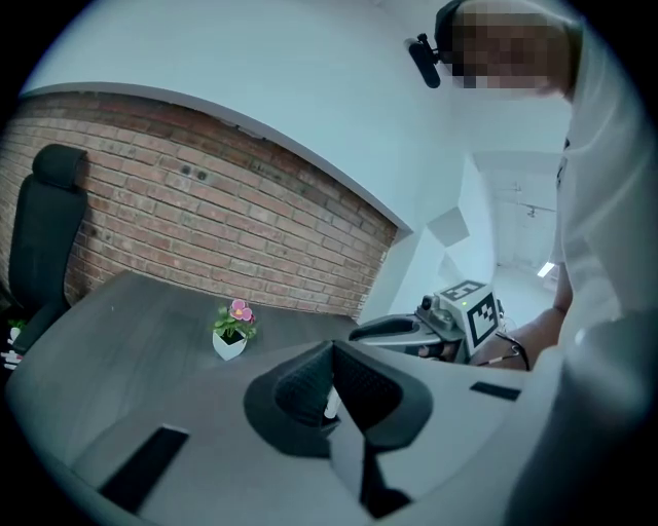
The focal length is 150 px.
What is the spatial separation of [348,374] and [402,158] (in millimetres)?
948

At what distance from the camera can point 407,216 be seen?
2.684 ft

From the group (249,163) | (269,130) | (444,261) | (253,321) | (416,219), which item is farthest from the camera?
(444,261)

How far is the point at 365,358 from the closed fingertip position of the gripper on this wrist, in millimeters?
32

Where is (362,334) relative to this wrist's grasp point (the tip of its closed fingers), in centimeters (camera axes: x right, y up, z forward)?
(3.6, -4.3, 8.7)

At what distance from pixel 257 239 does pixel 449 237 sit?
46.80 inches

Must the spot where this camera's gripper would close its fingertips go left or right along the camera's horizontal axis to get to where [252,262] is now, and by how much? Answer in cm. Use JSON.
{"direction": "left", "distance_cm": 34.1}

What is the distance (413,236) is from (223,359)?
41.41 inches

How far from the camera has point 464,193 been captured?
0.70m

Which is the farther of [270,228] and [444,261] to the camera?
[444,261]

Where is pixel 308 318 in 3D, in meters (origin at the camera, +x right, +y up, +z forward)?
(-0.106, -0.285, 0.763)

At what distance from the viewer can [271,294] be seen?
71.0 cm

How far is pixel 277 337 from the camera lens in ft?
1.72

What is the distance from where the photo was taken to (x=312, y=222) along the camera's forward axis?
0.71m

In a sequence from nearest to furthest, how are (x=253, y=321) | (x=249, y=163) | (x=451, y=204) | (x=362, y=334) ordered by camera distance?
(x=362, y=334)
(x=253, y=321)
(x=249, y=163)
(x=451, y=204)

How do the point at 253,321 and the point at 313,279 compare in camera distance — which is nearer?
the point at 253,321

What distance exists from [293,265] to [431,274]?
3.114 feet

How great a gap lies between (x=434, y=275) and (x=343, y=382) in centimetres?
122.2

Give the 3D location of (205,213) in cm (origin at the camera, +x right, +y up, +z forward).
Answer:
(-47.9, 19.4, 48.9)

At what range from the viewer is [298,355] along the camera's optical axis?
84mm

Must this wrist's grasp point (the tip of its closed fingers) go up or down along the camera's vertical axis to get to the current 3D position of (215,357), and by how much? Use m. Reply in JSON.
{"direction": "down", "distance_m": 0.194}

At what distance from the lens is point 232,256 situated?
0.58 m

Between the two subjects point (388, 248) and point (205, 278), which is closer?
point (205, 278)

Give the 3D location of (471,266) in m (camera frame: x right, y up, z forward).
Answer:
(2.089, -0.048, 1.822)

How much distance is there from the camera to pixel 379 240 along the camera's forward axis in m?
0.95

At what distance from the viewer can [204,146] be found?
1.345 ft

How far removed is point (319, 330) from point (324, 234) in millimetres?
463
